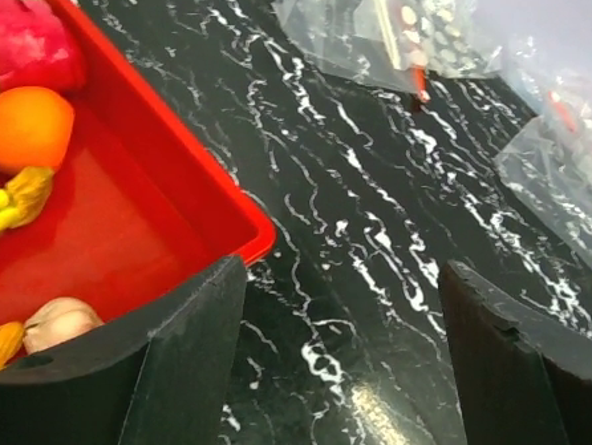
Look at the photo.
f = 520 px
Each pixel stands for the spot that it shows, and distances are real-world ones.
how far between the spot at pixel (230, 425) and the spot at pixel (519, 320)
Roughly is fine.

350 mm

nearer the camera? the spot at pixel (588, 43) or the spot at pixel (230, 425)

the spot at pixel (230, 425)

Length of the straight line joining the spot at pixel (45, 271) and the spot at pixel (588, 43)? Roughly is fine.

796 mm

What's the z-distance of the spot at pixel (473, 125) from the camera? Roughly is fine.

721 mm

Depth of the spot at pixel (45, 271) from the viewer? Roughly is fine.

422 mm

How much distance separates the camera from the spot at pixel (68, 20)? Roughly is fine.

483 mm

depth from camera for the spot at pixel (519, 320)
Roughly is fine.

94 mm

